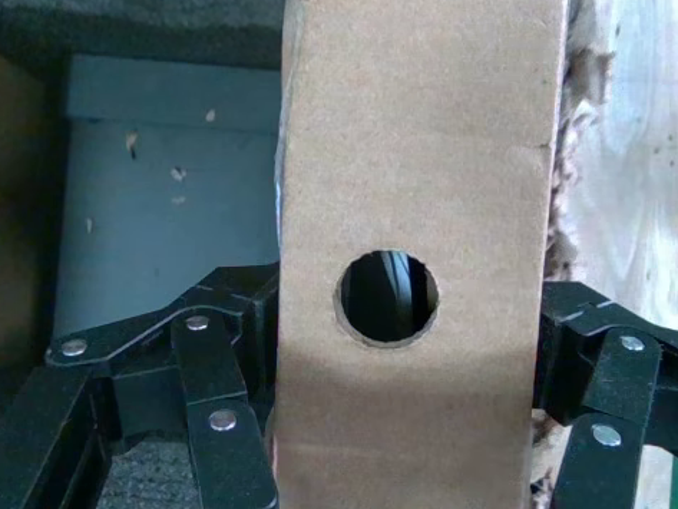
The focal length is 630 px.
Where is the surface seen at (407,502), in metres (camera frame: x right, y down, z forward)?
(0.013, 0.048, 0.122)

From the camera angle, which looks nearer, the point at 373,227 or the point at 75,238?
the point at 373,227

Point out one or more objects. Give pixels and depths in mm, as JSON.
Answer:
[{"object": "box", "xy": [425, 135], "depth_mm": 113}]

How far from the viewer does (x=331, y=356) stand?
0.392 ft

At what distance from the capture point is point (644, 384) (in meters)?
0.099

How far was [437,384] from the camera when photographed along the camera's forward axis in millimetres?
119

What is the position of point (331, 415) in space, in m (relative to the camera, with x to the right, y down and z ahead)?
(-0.001, 0.031, 0.121)

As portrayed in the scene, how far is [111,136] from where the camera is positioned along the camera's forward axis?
0.388 m

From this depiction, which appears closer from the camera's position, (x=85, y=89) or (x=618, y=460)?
(x=618, y=460)

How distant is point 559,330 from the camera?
12.0cm

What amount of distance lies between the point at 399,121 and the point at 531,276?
3.7 cm

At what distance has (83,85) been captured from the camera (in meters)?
0.373

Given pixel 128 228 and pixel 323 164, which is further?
pixel 128 228

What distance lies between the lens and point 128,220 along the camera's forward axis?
1.296 ft

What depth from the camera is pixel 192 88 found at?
37.8 cm

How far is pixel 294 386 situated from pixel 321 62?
6.1cm

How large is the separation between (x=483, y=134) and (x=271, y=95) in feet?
0.942

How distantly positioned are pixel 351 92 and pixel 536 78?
0.033 m
